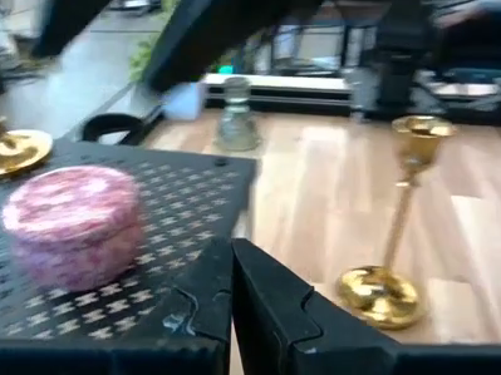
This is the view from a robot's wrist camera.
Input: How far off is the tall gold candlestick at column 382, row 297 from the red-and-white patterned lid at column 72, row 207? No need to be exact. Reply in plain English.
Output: Just about 28 centimetres.
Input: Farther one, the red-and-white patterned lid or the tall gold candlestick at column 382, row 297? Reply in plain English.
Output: Farther: the tall gold candlestick
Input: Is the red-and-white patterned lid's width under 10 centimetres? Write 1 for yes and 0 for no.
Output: 1
